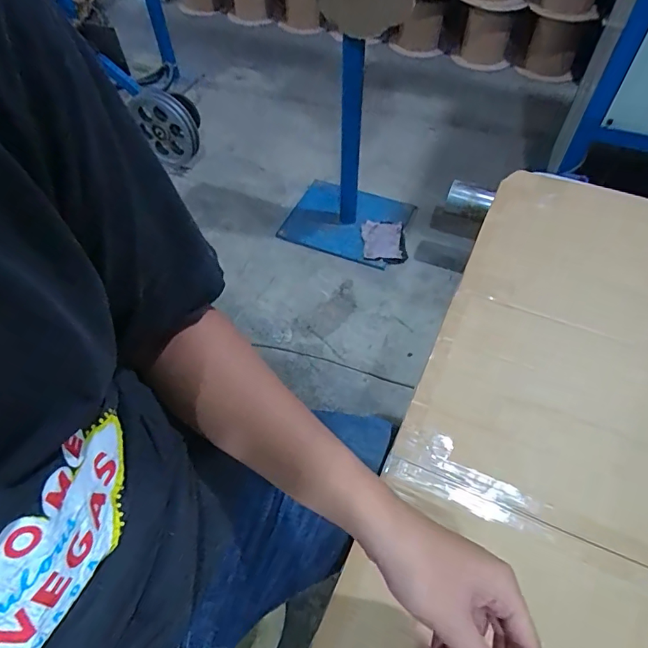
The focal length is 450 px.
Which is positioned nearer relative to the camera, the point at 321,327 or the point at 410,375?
the point at 410,375

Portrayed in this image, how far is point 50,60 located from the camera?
0.22 m

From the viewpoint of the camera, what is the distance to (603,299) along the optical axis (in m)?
0.61

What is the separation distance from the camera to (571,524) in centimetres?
45.2

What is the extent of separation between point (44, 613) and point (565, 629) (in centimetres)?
42.6

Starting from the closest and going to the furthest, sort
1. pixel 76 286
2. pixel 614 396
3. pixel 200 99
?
pixel 76 286 < pixel 614 396 < pixel 200 99

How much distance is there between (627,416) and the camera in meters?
0.52

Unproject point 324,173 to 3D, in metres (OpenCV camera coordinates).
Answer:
(0.004, -0.641, 1.959)

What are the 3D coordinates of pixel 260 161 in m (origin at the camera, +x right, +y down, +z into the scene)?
(-0.299, -0.761, 2.158)

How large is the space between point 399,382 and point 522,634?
3.486ft

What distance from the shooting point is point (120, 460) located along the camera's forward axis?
0.31 meters

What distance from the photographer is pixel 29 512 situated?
22.6 centimetres

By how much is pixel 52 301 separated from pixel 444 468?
0.41m

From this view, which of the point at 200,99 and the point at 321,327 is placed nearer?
the point at 321,327

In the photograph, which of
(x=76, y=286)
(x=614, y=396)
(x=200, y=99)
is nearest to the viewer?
(x=76, y=286)

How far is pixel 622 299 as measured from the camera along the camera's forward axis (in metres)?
0.61

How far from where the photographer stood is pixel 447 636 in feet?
0.95

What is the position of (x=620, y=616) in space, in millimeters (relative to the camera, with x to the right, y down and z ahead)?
(275, 271, 406)

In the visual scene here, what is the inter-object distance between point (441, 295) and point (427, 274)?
0.12 m

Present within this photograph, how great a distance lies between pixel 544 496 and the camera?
1.547 feet

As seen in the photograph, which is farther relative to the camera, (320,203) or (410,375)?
(320,203)

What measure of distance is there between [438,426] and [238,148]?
2046 millimetres

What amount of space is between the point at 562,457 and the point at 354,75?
1.27m
